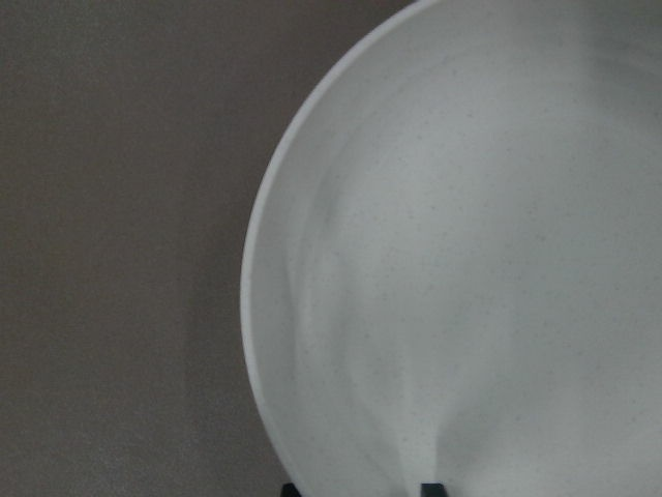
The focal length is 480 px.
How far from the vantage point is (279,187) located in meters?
0.143

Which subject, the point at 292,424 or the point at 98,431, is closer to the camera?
the point at 292,424

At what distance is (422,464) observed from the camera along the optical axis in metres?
0.161

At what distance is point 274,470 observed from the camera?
0.553 feet

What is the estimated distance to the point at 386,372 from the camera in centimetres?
16.2

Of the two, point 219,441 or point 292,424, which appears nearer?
point 292,424

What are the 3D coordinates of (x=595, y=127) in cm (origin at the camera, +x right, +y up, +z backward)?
(8.8, 4.1, -16.0)

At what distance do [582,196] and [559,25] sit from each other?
0.055m

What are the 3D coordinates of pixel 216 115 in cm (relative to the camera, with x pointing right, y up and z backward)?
(-4.0, 4.7, -16.7)

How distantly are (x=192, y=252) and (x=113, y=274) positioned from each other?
29 millimetres

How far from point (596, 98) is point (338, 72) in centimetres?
8.7

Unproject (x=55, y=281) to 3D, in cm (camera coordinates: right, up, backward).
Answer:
(-9.7, -1.0, -16.9)

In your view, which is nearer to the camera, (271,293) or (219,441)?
(271,293)

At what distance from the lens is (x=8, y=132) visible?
16.8 centimetres

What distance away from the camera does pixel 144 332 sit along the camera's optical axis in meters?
0.169

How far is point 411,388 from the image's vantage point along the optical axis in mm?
163

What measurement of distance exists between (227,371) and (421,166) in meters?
0.097

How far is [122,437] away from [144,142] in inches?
4.09

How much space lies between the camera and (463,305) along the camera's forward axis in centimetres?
16.3

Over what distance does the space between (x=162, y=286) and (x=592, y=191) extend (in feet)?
0.492

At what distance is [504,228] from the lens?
0.531 feet
